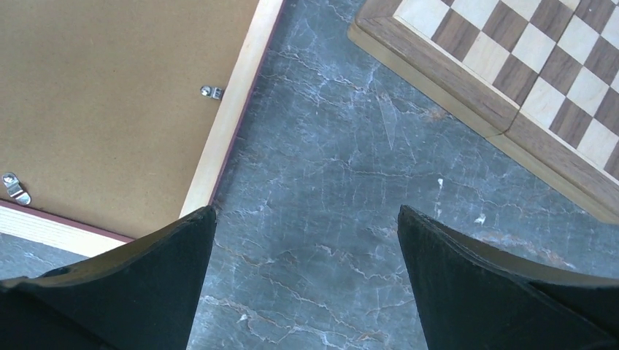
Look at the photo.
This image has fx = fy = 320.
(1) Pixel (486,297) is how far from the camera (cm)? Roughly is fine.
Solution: I'd say 8 centimetres.
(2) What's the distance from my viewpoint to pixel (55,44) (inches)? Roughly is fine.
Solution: It's 8 inches away.
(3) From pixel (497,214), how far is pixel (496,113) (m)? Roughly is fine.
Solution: Roughly 0.09 metres.
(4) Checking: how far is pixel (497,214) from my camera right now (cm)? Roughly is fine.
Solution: Roughly 26 centimetres from the viewpoint.
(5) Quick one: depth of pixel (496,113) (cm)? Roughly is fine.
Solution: It's about 24 centimetres away.
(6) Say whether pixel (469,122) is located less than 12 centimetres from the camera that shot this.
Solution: No
